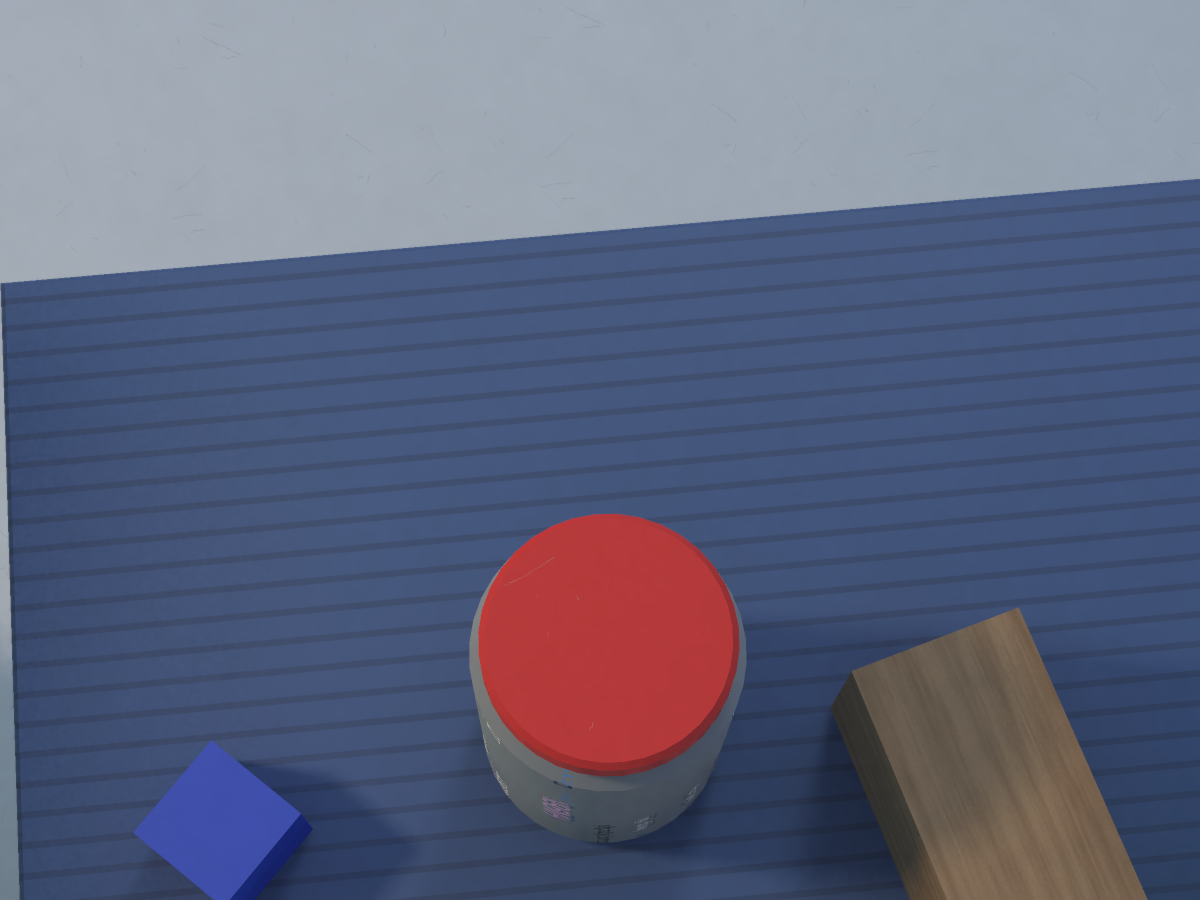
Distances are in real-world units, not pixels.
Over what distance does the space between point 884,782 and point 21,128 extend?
97.8 cm

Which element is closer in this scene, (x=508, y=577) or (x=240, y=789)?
(x=508, y=577)

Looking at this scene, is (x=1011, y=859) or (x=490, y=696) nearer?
(x=490, y=696)

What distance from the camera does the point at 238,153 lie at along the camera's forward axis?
159.2cm

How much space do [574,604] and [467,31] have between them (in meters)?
0.967

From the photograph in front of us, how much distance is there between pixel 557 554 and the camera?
714 mm

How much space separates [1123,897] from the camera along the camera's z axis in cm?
76.7

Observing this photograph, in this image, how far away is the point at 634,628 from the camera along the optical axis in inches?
27.89

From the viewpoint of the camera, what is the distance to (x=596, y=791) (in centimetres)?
71.6

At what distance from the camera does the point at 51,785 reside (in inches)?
33.05

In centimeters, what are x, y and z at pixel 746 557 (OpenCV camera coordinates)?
(5.2, 3.8, 86.5)

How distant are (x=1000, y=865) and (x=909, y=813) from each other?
0.033m

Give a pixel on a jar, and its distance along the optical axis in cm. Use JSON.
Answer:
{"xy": [606, 675], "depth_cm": 70.5}

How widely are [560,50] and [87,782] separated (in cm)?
87.6

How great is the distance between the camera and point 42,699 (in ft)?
2.781

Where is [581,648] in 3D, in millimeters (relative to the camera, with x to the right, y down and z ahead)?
(-5, 58, 707)

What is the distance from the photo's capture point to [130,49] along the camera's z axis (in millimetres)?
1612

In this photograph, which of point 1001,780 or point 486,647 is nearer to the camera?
point 486,647
